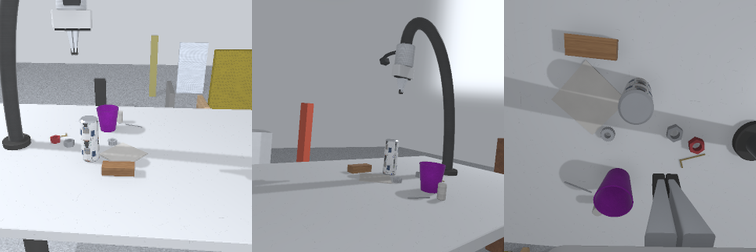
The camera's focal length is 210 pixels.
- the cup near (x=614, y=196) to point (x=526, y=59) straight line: 34 cm
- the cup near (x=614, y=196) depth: 49 cm
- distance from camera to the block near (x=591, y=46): 38 cm
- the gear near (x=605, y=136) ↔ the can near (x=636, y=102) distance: 18 cm
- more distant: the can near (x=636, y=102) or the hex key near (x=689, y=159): the hex key
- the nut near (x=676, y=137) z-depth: 45 cm
